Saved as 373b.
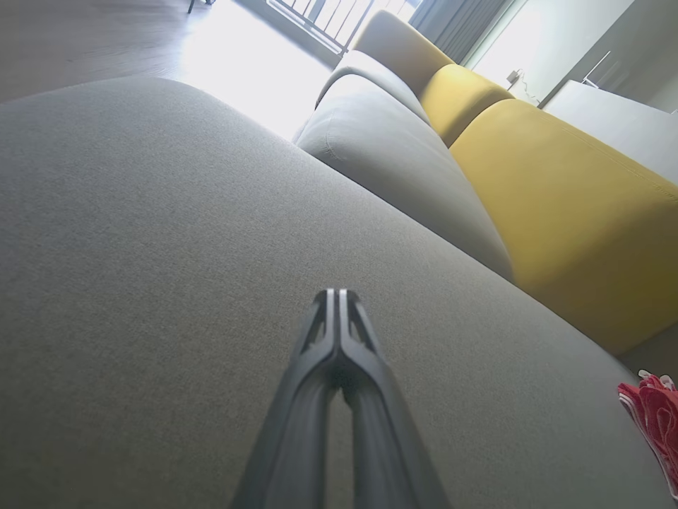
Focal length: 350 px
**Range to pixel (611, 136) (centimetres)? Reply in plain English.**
About 122.5 cm from the camera.

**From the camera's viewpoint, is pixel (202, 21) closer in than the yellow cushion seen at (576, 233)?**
No

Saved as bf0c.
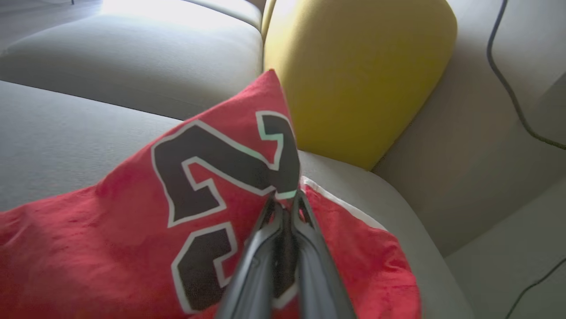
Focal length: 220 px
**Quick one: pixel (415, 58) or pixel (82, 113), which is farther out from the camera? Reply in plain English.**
Pixel (415, 58), by depth.

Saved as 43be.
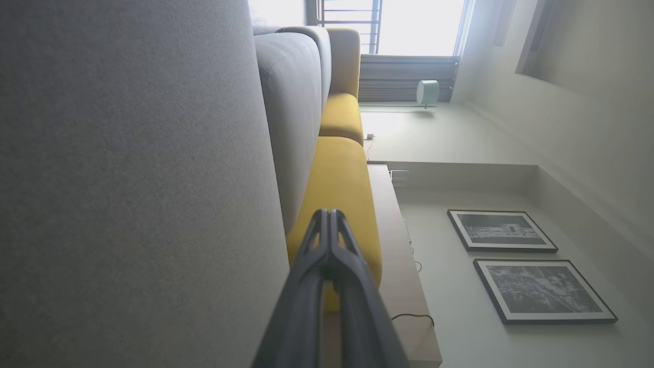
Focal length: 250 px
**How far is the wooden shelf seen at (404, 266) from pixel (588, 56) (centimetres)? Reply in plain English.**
roughly 218.7 cm

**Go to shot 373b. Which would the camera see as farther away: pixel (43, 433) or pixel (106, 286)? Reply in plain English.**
Probably pixel (106, 286).

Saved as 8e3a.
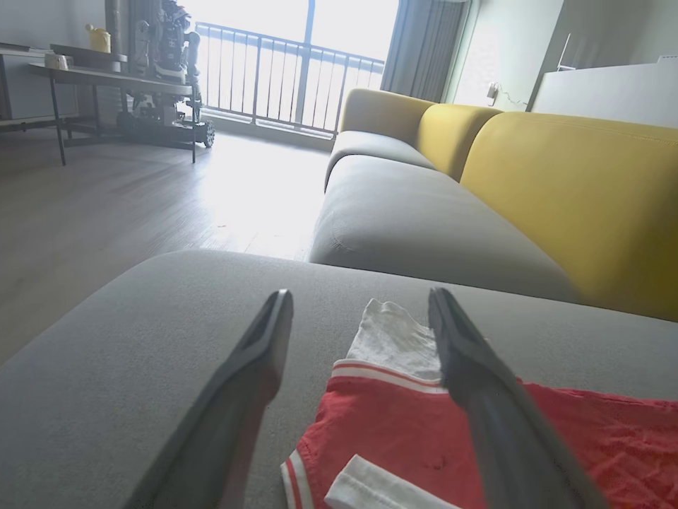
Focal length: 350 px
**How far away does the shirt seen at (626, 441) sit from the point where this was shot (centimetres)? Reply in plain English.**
The camera is 26.8 cm from the shirt seen at (626, 441).

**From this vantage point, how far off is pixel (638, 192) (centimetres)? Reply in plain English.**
63.2 cm or so.

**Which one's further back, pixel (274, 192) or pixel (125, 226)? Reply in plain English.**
pixel (274, 192)

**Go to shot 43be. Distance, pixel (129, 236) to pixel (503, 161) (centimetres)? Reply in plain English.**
Looks like 248.3 cm.

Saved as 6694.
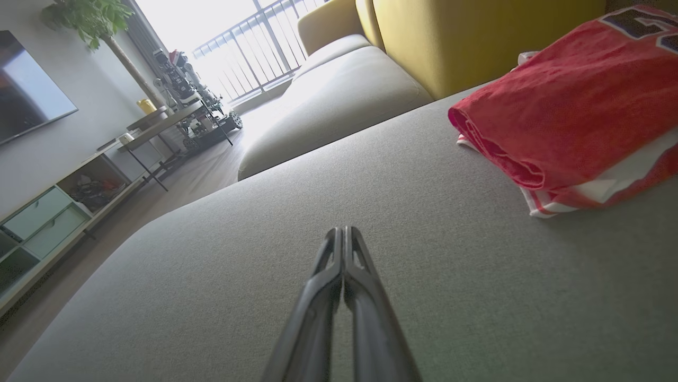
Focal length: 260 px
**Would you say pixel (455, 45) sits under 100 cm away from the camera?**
Yes

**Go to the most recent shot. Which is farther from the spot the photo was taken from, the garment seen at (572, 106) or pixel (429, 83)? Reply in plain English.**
Looks like pixel (429, 83).

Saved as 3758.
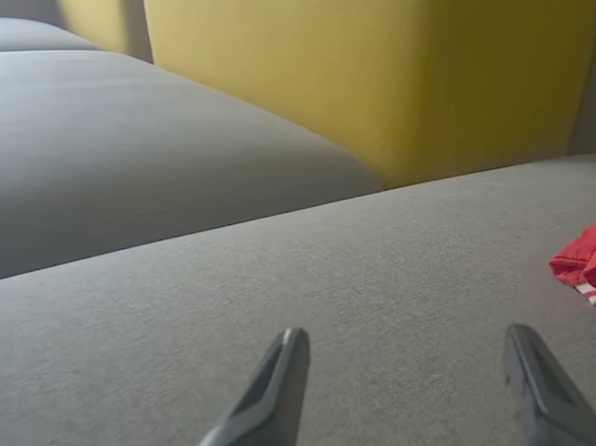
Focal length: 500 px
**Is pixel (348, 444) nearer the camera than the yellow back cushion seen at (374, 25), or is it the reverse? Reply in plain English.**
The closer one is pixel (348, 444).

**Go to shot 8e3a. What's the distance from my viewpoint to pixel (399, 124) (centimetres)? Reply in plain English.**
246.5 cm from the camera.

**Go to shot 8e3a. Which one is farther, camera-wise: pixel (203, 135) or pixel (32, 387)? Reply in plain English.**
The farther one is pixel (203, 135).

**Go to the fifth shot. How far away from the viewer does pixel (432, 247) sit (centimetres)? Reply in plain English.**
20.6 cm from the camera.

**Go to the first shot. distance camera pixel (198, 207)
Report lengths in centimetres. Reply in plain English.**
Maybe 26.3 cm.

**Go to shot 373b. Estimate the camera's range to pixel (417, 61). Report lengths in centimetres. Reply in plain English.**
Its depth is about 231.5 cm.

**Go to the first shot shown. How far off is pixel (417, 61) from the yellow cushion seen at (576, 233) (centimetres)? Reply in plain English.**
Just about 201.6 cm.

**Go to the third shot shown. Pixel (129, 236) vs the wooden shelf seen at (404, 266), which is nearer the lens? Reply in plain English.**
Pixel (129, 236).

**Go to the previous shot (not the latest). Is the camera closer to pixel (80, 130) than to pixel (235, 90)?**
Yes

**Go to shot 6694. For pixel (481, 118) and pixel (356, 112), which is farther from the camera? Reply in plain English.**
Pixel (356, 112) is further.

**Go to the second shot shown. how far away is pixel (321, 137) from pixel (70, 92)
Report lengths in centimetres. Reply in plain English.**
My estimate is 52.7 cm.

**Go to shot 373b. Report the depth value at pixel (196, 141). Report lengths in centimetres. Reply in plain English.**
It's roughly 33.2 cm from the lens.

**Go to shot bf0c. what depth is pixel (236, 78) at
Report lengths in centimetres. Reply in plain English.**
Maybe 62.0 cm.

